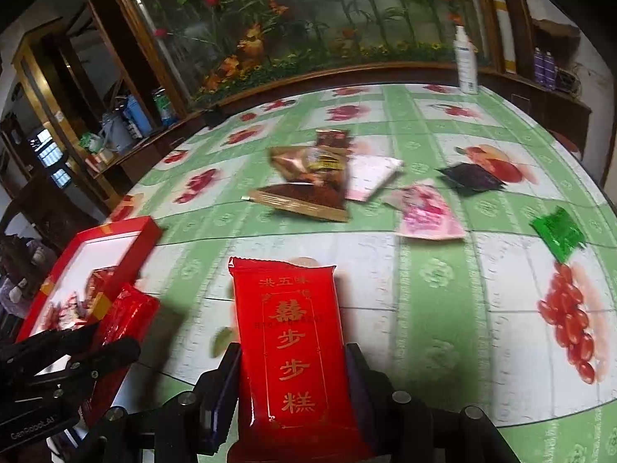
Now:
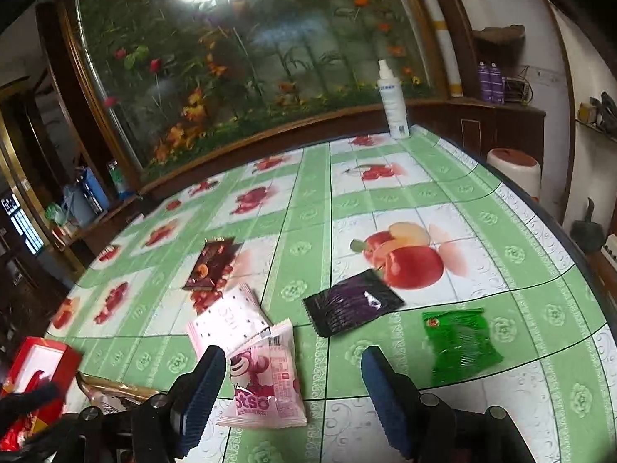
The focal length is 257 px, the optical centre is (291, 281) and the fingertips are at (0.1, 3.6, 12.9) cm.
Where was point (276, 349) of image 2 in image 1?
[433, 190]
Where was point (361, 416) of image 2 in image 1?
[499, 243]
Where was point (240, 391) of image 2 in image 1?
[415, 210]
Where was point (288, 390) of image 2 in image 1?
[450, 214]
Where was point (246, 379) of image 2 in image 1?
[419, 201]
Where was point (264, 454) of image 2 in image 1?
[435, 268]
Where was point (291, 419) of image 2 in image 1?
[458, 234]
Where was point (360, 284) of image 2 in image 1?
[477, 168]
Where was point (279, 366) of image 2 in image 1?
[439, 199]
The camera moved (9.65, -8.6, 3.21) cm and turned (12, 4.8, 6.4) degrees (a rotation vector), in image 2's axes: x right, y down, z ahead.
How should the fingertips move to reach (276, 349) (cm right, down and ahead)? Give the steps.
In image 1: (433, 190)
Lens distortion: too large to triangulate
Depth ≈ 15.4 cm
Right of the camera = (x − centre x) × depth / focal length = (276 − 291) × 15.4 / 257 = -0.9 cm
Down from the camera = (y − centre y) × depth / focal length = (349 − 281) × 15.4 / 257 = 4.1 cm
Offset = (right, down, depth) − fingertips = (-0.9, 4.1, 15.4) − (0.1, 3.6, 12.9) = (-1.0, 0.5, 2.5) cm
If I closed now, would that point be between the fingertips? no
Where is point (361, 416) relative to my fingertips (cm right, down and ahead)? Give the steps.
In image 1: (499, 243)
Lens distortion: too large to triangulate
Depth ≈ 12.3 cm
Right of the camera ≈ 3.9 cm
Down from the camera ≈ 7.4 cm
Offset = (right, down, depth) − fingertips = (3.9, 7.4, 12.3) − (0.1, 3.6, 12.9) = (3.8, 3.8, -0.6) cm
If I closed now, would that point be between the fingertips? no
